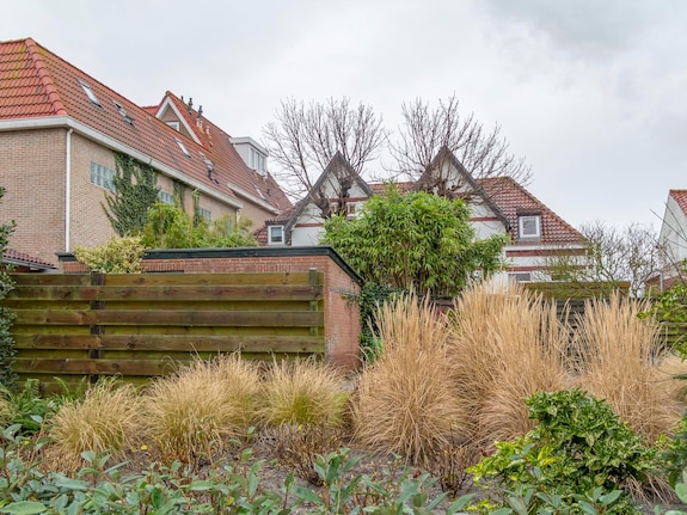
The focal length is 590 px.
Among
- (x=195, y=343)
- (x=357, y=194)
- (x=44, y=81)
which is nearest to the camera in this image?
(x=195, y=343)

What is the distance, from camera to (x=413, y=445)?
3.73m

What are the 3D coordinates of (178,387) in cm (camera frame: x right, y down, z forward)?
(-115, 91, 409)

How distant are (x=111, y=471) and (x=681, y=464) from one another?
2.41 metres

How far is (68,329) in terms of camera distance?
6107mm

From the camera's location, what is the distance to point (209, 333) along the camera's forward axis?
234 inches

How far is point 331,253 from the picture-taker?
8055 millimetres

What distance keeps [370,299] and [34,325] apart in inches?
213

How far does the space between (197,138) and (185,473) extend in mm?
23841

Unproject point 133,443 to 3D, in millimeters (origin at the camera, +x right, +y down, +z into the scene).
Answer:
(-1399, 1240, 3907)

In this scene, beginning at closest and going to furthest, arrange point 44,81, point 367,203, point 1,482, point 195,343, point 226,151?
1. point 1,482
2. point 195,343
3. point 367,203
4. point 44,81
5. point 226,151

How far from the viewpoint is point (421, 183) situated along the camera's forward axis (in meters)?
21.1

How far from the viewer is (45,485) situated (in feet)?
6.69

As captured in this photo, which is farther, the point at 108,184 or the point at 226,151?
the point at 226,151

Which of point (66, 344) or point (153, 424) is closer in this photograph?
point (153, 424)

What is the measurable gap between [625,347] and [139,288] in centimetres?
450

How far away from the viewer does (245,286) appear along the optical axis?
5905mm

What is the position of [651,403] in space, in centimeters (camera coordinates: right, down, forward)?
(187, 88, 355)

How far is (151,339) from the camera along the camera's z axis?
588cm

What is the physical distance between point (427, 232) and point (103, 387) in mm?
7553

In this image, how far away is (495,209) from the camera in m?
22.0

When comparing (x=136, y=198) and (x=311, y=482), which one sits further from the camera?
(x=136, y=198)

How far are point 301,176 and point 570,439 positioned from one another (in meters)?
21.3
